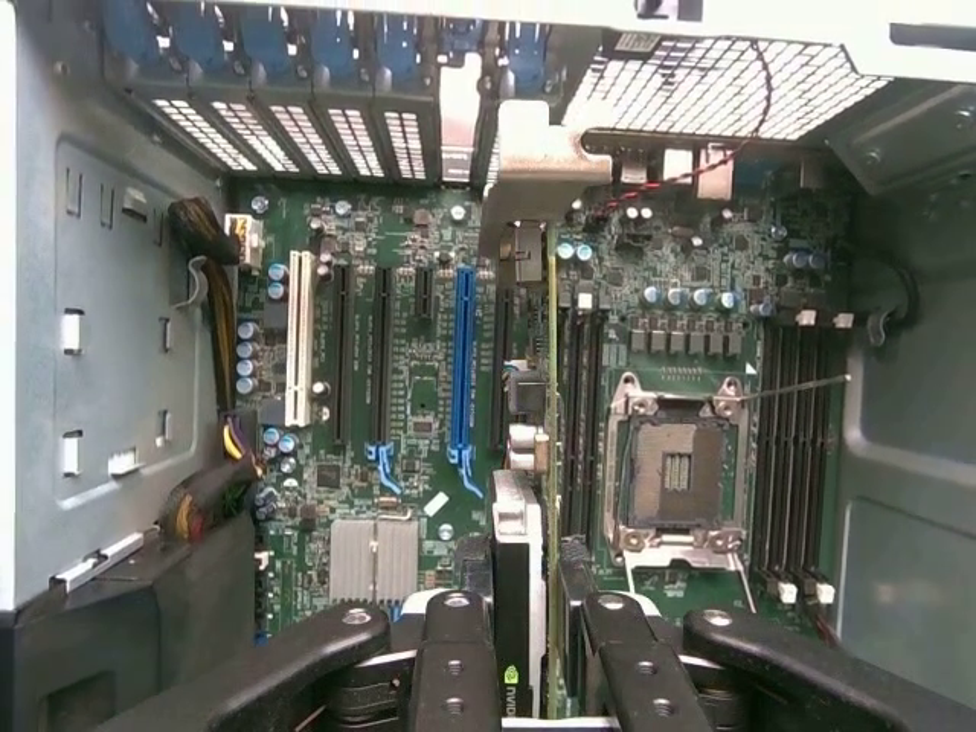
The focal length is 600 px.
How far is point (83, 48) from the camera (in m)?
0.185
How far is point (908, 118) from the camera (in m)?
0.227
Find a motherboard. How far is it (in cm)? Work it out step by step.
Pixel: (394, 366)
Edges: (252, 408), (837, 408)
Size in pixels = 837 - 252 = 585 px
Real size ≈ 31.3 cm
Depth = focal length * real size / size in pixels = 600 * 31.3 / 585 = 32.1 cm
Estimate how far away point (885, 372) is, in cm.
30.2
